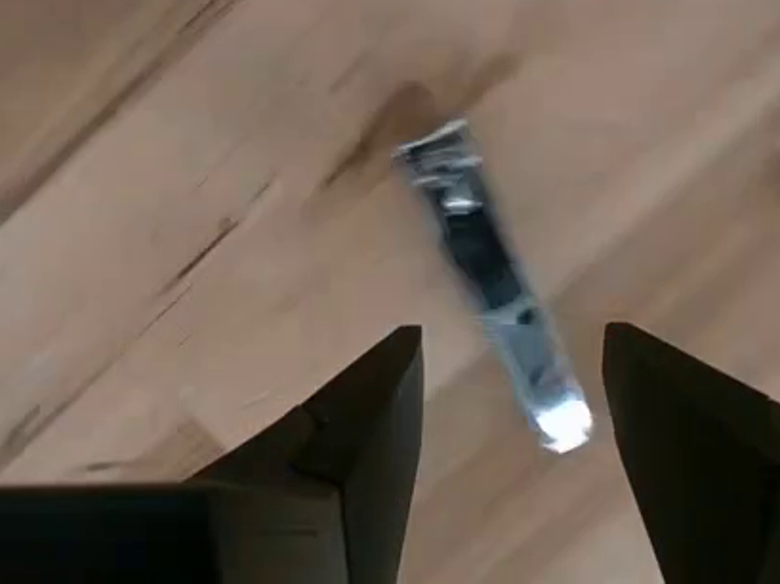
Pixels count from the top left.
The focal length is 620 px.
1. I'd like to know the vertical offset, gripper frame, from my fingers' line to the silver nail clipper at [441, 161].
24 millimetres up.
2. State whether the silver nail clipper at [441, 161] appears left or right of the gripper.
Left.
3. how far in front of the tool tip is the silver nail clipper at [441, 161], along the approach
Roughly 38 millimetres.
